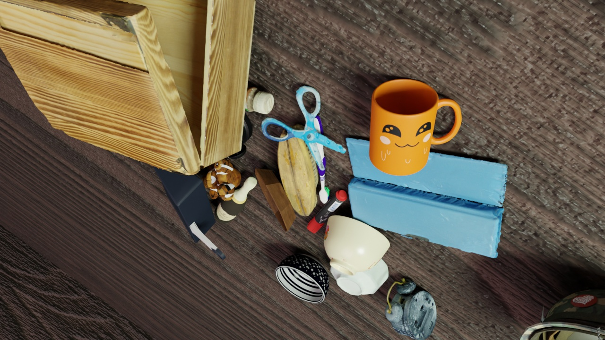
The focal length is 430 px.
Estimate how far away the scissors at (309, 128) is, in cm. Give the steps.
Edge pixels: (295, 96), (345, 152)
Actual size across the line of sight ≈ 11.3 cm
Apparent size = √((345 − 295)² + (152 − 96)²) = 75 px
Depth = focal length × actual size / apparent size = 430 × 11.3 / 75 = 64.8 cm
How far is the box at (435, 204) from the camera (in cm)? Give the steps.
Edge pixels: (348, 185), (503, 211)
Actual size across the line of sight ≈ 23.4 cm
Apparent size = √((503 − 348)² + (211 − 185)²) = 157 px
Depth = focal length × actual size / apparent size = 430 × 23.4 / 157 = 64.1 cm
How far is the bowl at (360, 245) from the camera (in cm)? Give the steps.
Edge pixels: (324, 244), (389, 244)
Actual size across the line of sight ≈ 11.5 cm
Apparent size = 389 − 324 = 65 px
Depth = focal length × actual size / apparent size = 430 × 11.5 / 65 = 76.1 cm
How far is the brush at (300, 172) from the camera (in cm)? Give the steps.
Edge pixels: (289, 139), (308, 216)
Actual size across the line of sight ≈ 13.5 cm
Apparent size = √((308 − 289)² + (216 − 139)²) = 79 px
Depth = focal length × actual size / apparent size = 430 × 13.5 / 79 = 73.5 cm
